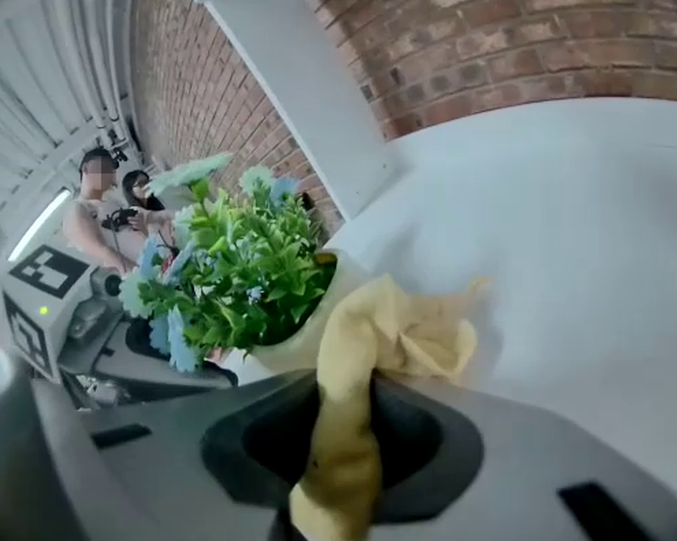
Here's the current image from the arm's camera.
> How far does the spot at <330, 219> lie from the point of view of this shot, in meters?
0.97
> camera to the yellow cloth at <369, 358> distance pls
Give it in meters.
0.10
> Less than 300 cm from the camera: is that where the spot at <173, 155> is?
yes
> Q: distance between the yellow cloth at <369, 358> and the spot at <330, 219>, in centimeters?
92
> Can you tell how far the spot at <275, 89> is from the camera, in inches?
10
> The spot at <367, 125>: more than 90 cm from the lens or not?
no
